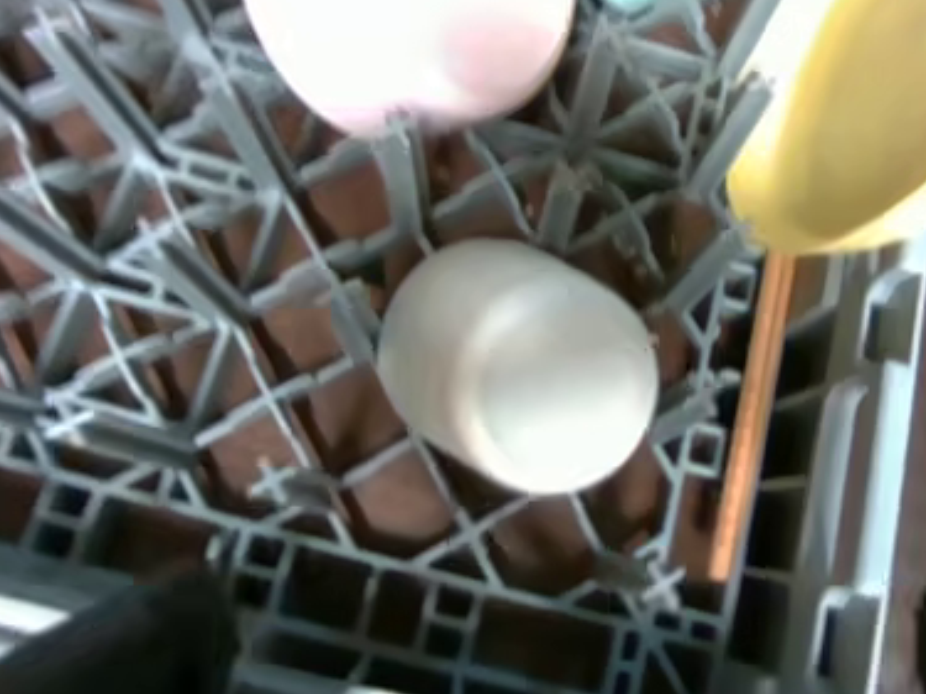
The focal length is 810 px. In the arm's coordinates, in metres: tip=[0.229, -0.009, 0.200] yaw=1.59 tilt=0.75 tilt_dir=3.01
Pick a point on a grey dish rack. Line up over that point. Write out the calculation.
Grey dish rack: pixel (1, 455)
Spot straight below the gripper: (489, 572)
Gap right in the image ≈ -0.166 m
Gap up in the image ≈ 0.035 m
Image right, in the arm's axes = (cos(yaw), sin(yaw)) = (cos(1.59), sin(1.59)) = (-0.019, 1.000)
Image up, in the arm's axes = (-sin(yaw), cos(yaw)) = (-1.000, -0.019)
Move = gap right · image right + gap up · image up = -0.166 · (-0.019, 1.000) + 0.035 · (-1.000, -0.019) = (-0.032, -0.167) m
Goal = tip + move = (0.229, -0.009) + (-0.032, -0.167) = (0.197, -0.176) m
Distance to move = √((-0.032)² + (-0.167)²) = 0.170 m
Lined up before the move (within 0.02 m)? 0.170 ≥ 0.02, so no
